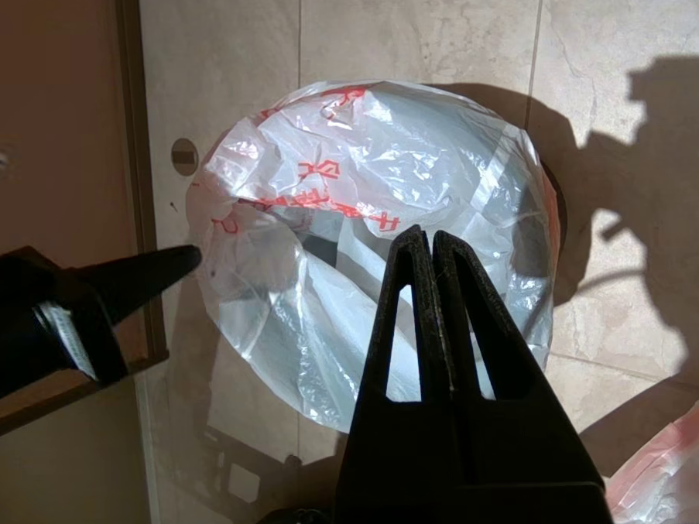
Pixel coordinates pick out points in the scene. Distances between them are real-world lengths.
From pixel (607, 258) to pixel (599, 41) it is 223 mm.
Looking at pixel (108, 278) and pixel (574, 176), what sits nearer the lens is pixel (108, 278).
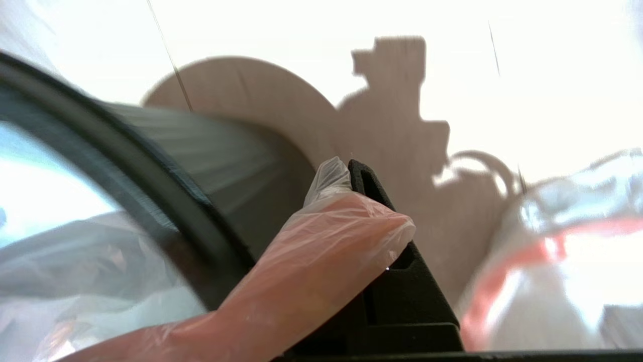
From pixel (386, 32) to pixel (280, 104) it is 114 mm.
Looking at pixel (612, 246) and pixel (280, 104), what sits nearer the lens is pixel (612, 246).
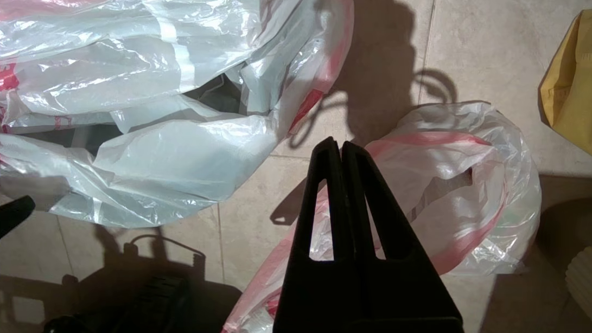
From pixel (495, 97) to pixel (538, 318) it is 404 mm.
Looking at pixel (438, 245) and pixel (567, 260), what sits nearer the lens is pixel (438, 245).
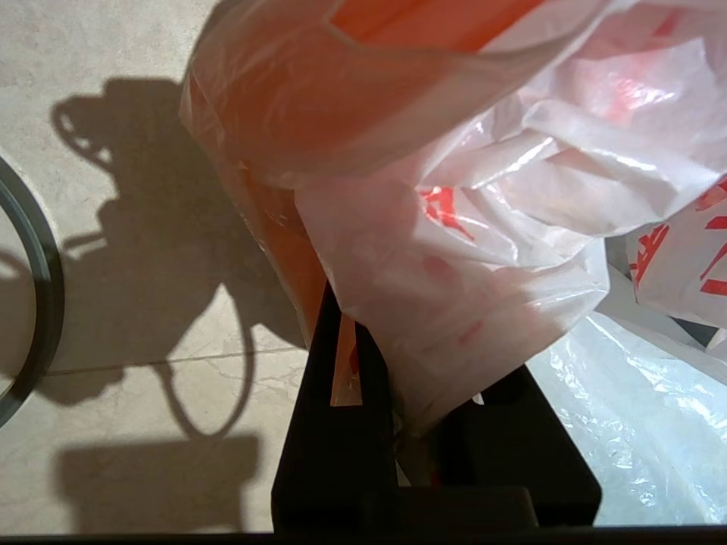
From pixel (195, 427) to pixel (92, 473) it is 83 mm.
